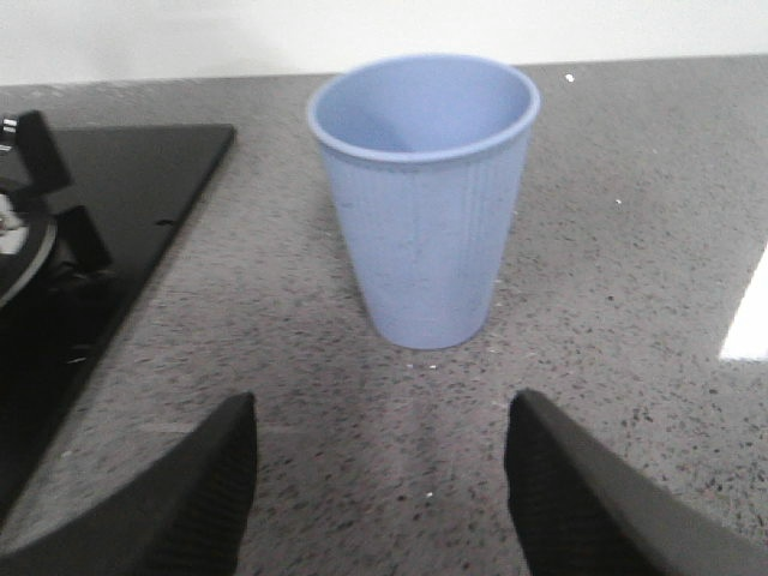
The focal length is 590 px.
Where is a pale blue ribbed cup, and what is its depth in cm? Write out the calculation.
Position in the image: (423, 135)
Endpoints: (408, 56), (486, 313)
Apparent size = sqrt((486 - 408)^2 + (313 - 56)^2) = 269 px
True size ≈ 11.4 cm
Distance from the camera = focal length * true size / apparent size = 590 * 11.4 / 269 = 25.0 cm
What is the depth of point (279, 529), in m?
0.207
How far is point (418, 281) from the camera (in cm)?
22.6
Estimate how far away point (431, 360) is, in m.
0.258
